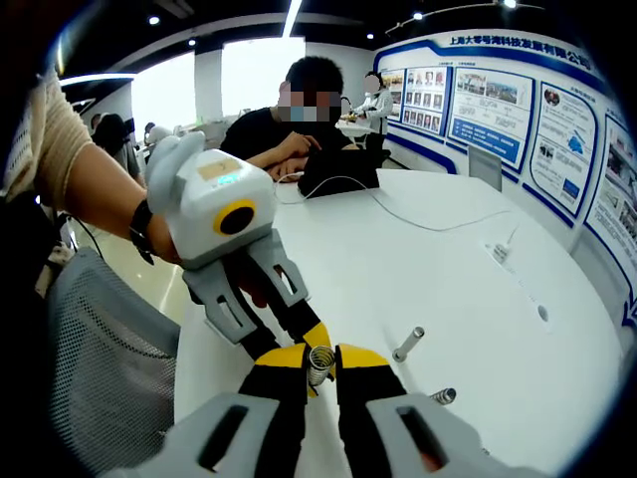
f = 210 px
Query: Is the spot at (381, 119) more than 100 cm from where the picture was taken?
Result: Yep.
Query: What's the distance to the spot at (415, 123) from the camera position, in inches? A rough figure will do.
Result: The spot at (415, 123) sits about 107 in away.
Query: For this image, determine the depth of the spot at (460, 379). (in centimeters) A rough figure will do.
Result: The spot at (460, 379) sits about 17 cm away.
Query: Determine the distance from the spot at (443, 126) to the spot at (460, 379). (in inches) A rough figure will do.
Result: Somewhere around 120 in.
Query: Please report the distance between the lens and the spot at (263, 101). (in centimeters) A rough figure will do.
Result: Roughly 331 cm from the viewpoint.
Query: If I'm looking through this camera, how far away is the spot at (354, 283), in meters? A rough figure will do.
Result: 0.29 m or so.
